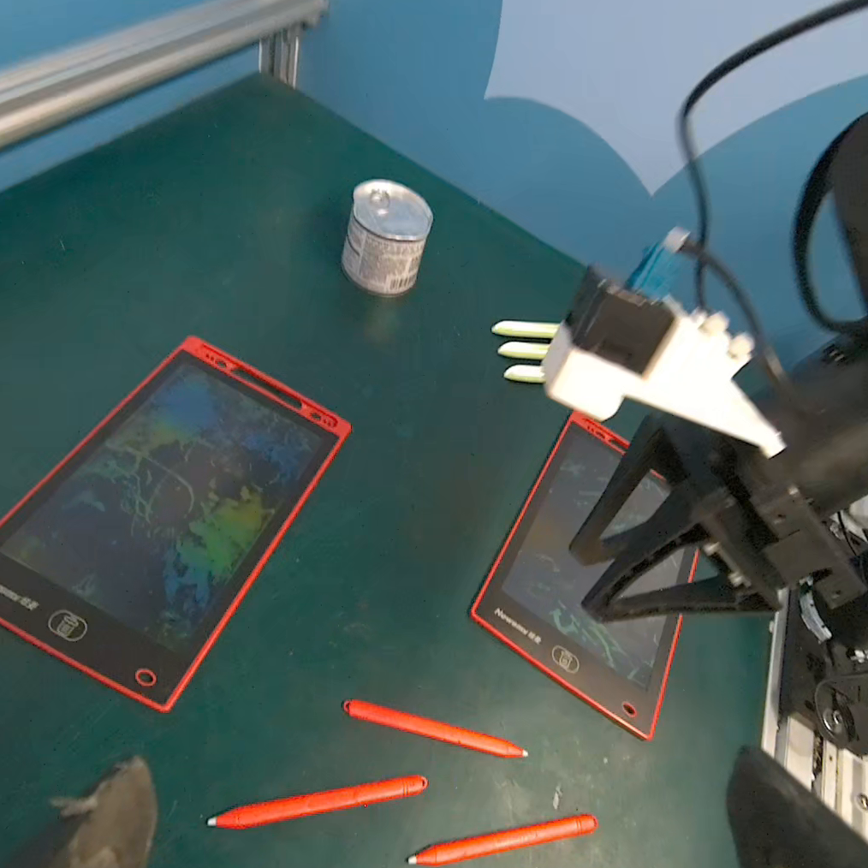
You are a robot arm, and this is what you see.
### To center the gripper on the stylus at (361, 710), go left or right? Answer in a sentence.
Horizontally, the stylus at (361, 710) is offset from the gripper to the left.

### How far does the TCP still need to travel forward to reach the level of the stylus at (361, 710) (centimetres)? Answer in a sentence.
Along the gripper's pointing direction, the stylus at (361, 710) lies ahead of the fingertips by 17.2 centimetres.

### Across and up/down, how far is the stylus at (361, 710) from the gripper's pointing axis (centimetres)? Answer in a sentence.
The sideways and vertical offset from the gripper's axis to the stylus at (361, 710) is 4.5 centimetres to the left and 19.8 centimetres down.

